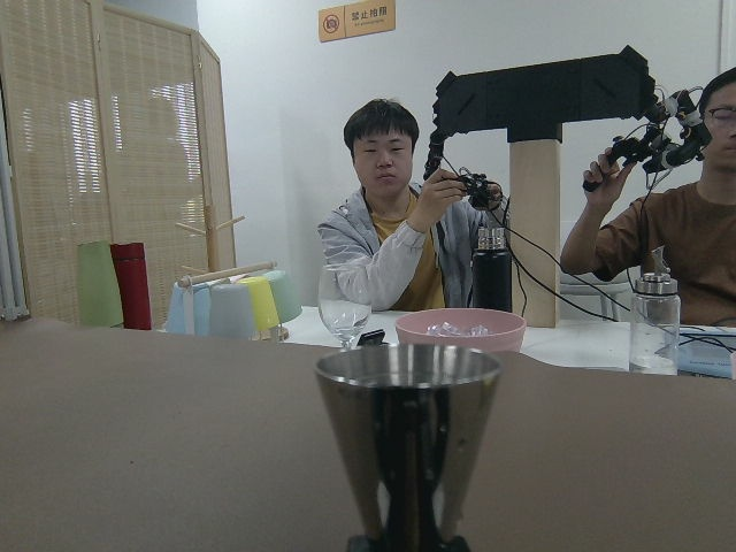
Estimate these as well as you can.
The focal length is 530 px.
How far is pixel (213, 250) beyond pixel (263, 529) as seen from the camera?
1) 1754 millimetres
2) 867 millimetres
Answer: 2
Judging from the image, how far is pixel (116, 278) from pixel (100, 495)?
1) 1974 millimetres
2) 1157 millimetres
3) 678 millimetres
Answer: 3
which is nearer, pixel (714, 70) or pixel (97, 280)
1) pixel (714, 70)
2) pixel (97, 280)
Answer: 2
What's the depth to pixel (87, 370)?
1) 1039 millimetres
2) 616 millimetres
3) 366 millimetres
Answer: 2
